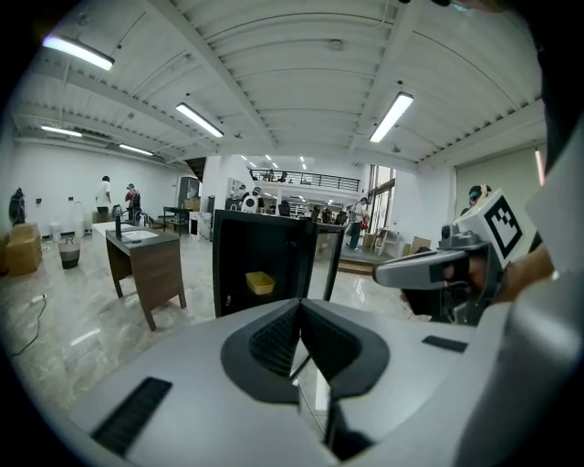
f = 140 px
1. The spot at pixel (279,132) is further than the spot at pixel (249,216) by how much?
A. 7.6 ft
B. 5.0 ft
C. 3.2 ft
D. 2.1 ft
A
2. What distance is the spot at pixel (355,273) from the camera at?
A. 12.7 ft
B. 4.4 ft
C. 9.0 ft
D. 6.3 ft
C
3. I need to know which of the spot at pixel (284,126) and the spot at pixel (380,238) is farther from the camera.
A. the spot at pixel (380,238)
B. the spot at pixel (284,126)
A
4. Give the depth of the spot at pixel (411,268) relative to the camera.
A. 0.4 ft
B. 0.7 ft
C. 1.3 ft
A
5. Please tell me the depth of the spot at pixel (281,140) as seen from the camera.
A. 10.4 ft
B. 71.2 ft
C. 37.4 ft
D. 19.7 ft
A
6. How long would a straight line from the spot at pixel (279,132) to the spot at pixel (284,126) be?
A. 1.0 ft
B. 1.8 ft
A
